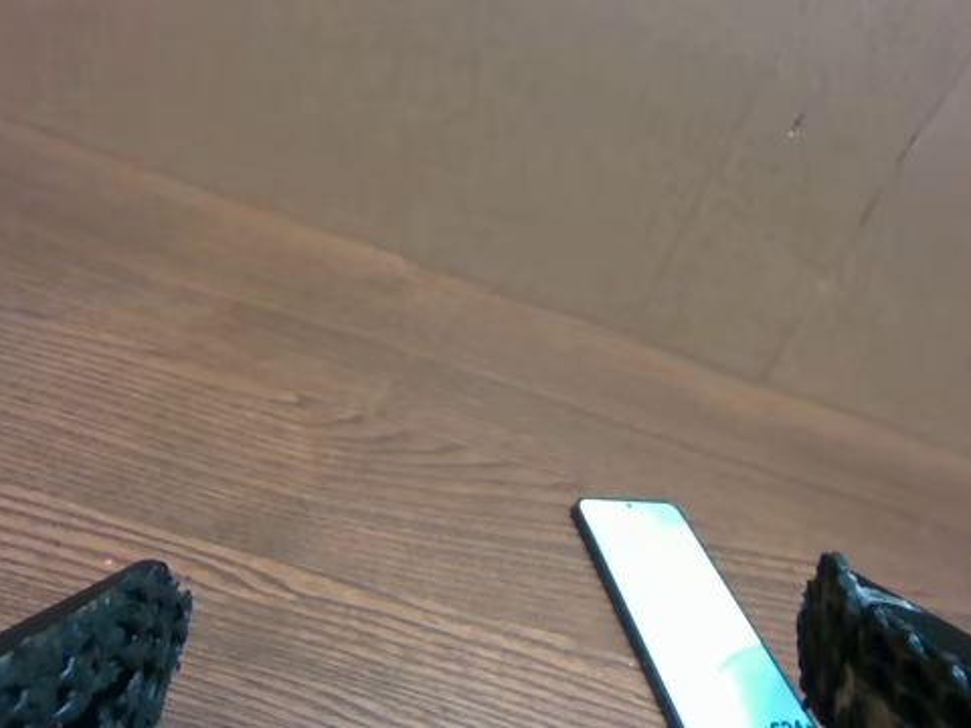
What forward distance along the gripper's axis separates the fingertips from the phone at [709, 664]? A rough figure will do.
151 mm.
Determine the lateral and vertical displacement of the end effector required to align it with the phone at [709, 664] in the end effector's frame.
Right: 101 mm, down: 198 mm.
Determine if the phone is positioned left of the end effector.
No.
